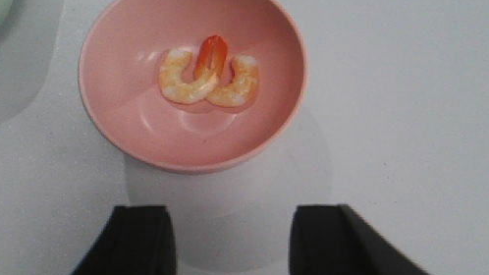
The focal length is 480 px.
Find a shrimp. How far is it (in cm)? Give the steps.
Location: (236, 93)
Endpoints: (223, 106), (254, 58)
Span in the image = √((254 - 223)² + (106 - 58)²) = 57 px
Real span ≈ 4.0 cm
Distance from the camera = focal length · real span / span in the image = 480 · 4.0 / 57 = 33.7 cm
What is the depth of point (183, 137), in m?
0.320
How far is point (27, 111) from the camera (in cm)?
33.8
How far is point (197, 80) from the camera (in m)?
0.331
